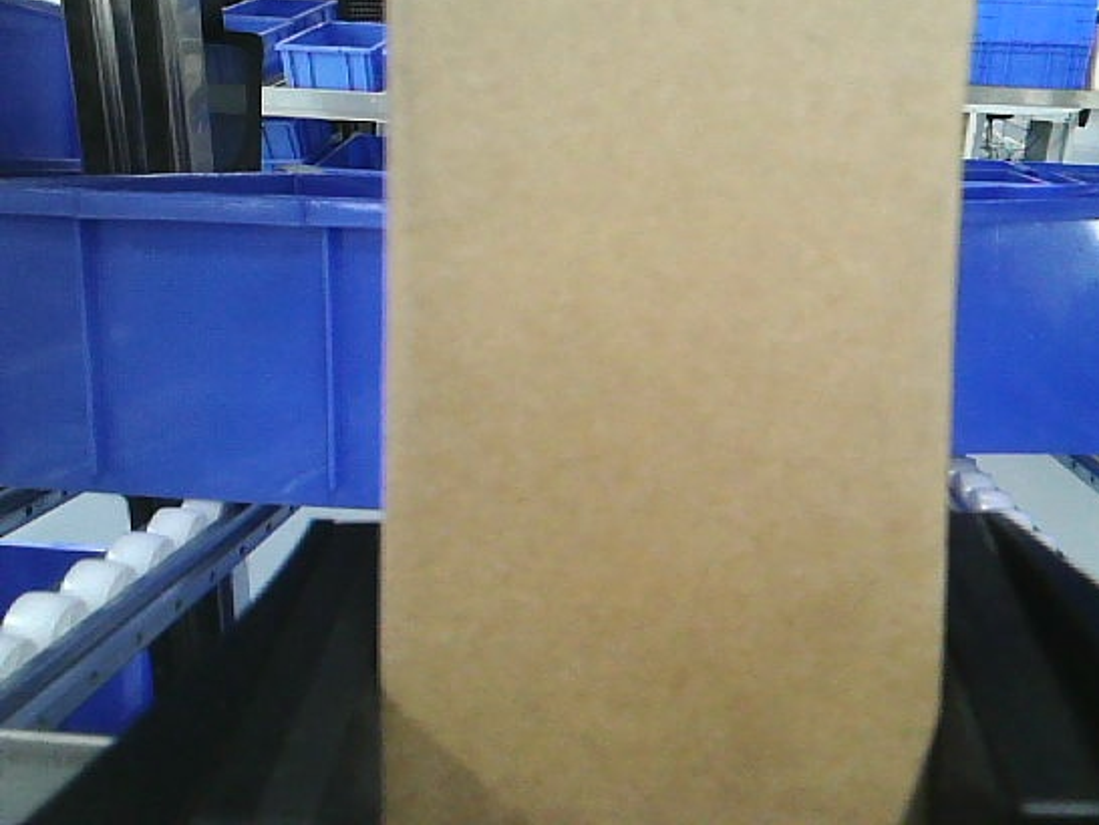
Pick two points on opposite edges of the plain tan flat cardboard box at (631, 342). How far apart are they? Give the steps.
Real size ≈ 4.8 cm
Opposite edges: (387, 342), (953, 342)
Size in the image = 953 − 387 = 566 px
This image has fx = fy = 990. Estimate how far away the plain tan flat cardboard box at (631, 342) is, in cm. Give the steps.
Depth = focal length × real size ÷ size in the image = 990 × 4.8 ÷ 566 = 8.4 cm
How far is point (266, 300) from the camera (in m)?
0.53
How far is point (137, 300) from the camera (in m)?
0.53
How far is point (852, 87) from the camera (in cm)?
8.2
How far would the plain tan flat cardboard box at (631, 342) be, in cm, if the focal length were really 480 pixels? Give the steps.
Depth = focal length × real size ÷ size in the image = 480 × 4.8 ÷ 566 = 4.1 cm
